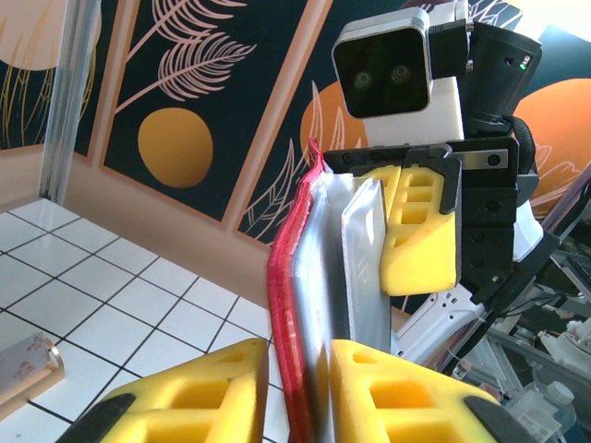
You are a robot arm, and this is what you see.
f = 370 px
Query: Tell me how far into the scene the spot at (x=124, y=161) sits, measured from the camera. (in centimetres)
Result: 83.6
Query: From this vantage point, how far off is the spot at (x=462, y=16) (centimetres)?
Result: 16.4
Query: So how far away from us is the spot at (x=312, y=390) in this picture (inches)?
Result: 3.3
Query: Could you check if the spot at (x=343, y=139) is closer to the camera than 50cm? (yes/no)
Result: no
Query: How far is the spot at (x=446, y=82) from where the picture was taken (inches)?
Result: 7.0
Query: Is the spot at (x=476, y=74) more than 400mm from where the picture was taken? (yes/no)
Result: no
